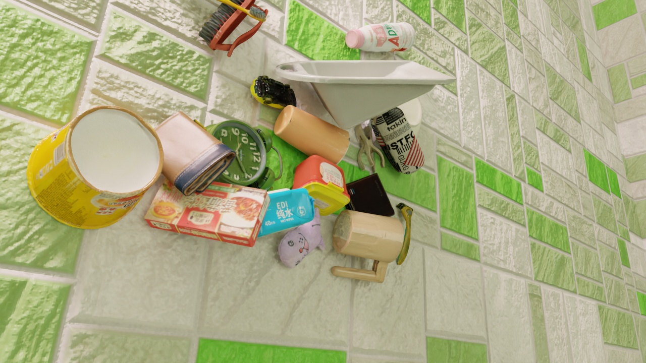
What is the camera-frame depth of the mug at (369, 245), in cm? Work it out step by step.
Opposite edges: (331, 235), (402, 247)
Physical span across the view ≈ 12.9 cm
Span in pixels = √((402 - 331)² + (247 - 235)²) = 72 px
Focal length ≈ 460 px
Distance = focal length · physical span / span in pixels = 460 · 12.9 / 72 = 82.4 cm
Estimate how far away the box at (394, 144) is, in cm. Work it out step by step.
Opposite edges: (383, 113), (413, 172)
Physical span across the view ≈ 14.2 cm
Span in pixels = √((413 - 383)² + (172 - 113)²) = 66 px
Distance = focal length · physical span / span in pixels = 460 · 14.2 / 66 = 99.0 cm
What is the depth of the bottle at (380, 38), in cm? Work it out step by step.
Opposite edges: (345, 39), (415, 35)
Physical span across the view ≈ 16.1 cm
Span in pixels = √((415 - 345)² + (39 - 35)²) = 70 px
Distance = focal length · physical span / span in pixels = 460 · 16.1 / 70 = 105.8 cm
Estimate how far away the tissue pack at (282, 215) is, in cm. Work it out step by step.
Opposite edges: (264, 214), (314, 214)
Physical span across the view ≈ 7.6 cm
Span in pixels = 314 - 264 = 50 px
Distance = focal length · physical span / span in pixels = 460 · 7.6 / 50 = 69.9 cm
